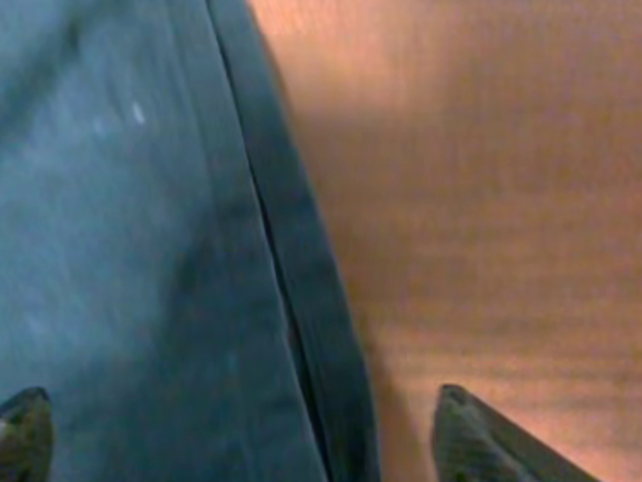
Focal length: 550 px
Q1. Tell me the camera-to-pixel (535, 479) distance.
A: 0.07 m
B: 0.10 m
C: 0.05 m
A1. A

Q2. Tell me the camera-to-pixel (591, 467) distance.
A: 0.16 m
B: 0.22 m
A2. A

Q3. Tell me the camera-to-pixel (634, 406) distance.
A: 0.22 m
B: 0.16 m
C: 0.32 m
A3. B

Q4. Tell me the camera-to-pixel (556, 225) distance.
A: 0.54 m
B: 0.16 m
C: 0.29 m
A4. B

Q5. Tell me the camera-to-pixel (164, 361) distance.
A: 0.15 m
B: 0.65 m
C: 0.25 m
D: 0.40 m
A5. A

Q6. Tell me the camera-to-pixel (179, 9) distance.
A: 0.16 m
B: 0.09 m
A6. A

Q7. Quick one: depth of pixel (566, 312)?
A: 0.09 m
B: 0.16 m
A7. B

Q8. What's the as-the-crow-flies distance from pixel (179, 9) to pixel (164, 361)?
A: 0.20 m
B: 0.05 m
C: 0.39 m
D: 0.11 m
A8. D

